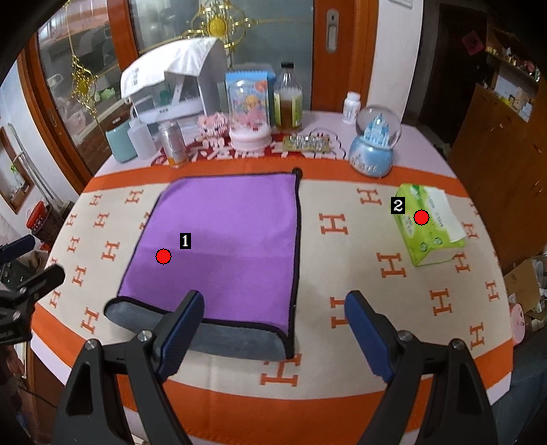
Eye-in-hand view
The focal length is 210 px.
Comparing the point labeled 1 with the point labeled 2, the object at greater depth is the point labeled 1.
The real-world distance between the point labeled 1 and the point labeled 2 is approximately 0.426 metres.
